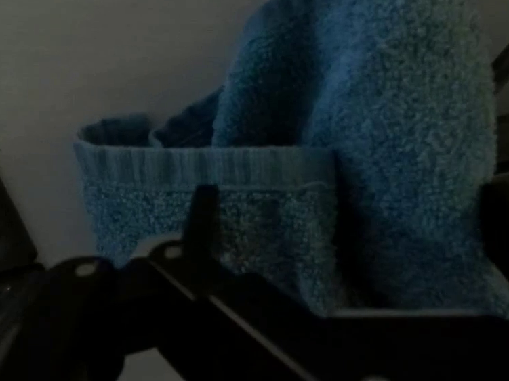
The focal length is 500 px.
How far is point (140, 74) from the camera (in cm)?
19.4
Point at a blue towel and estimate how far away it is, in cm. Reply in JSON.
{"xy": [339, 139], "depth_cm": 15.4}
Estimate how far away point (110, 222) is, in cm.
17.6
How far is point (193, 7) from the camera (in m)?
0.18
